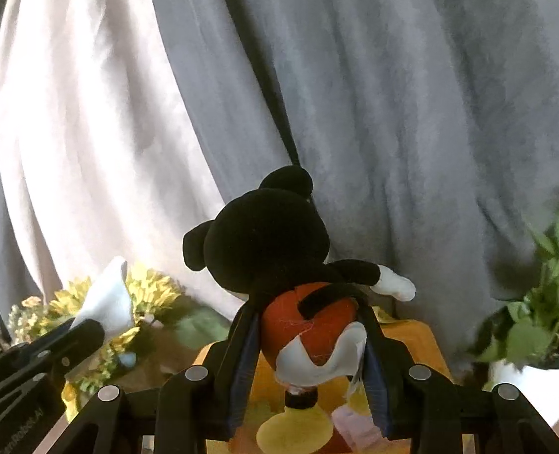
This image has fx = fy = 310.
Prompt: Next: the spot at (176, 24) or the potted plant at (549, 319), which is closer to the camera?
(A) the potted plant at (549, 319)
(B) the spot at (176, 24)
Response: A

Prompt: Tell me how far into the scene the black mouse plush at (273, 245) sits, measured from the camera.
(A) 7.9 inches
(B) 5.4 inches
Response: B

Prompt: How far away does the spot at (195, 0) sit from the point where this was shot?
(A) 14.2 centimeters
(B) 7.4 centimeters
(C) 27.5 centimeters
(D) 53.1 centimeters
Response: C

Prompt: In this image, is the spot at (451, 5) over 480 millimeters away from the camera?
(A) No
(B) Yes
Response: A

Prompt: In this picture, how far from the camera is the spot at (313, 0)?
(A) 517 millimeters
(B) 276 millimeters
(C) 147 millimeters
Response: B

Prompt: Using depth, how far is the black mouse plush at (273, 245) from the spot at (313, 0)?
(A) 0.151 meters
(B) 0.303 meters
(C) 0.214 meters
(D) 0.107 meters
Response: B

